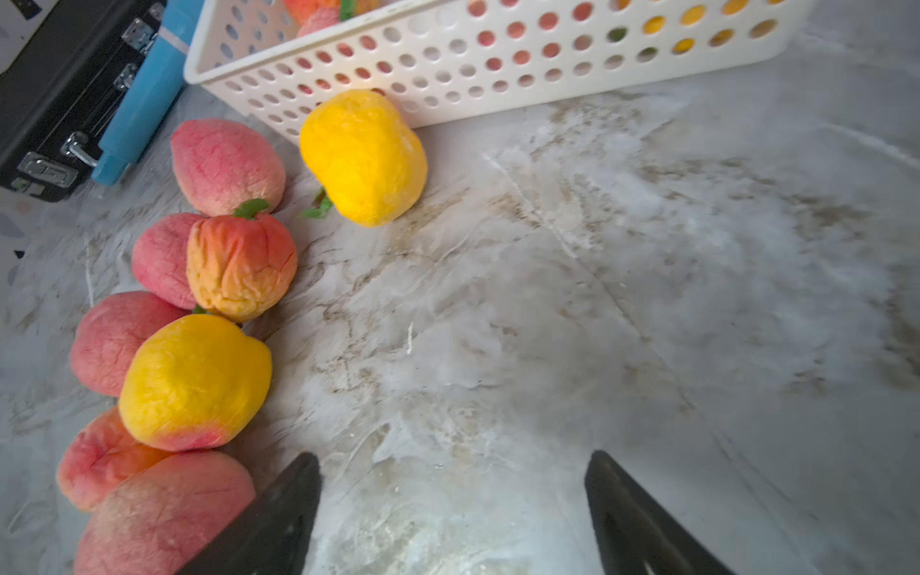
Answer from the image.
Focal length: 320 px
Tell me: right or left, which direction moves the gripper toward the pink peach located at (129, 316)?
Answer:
Left.
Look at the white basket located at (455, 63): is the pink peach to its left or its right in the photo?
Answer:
Left.
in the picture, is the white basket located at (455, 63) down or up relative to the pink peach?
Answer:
Up.
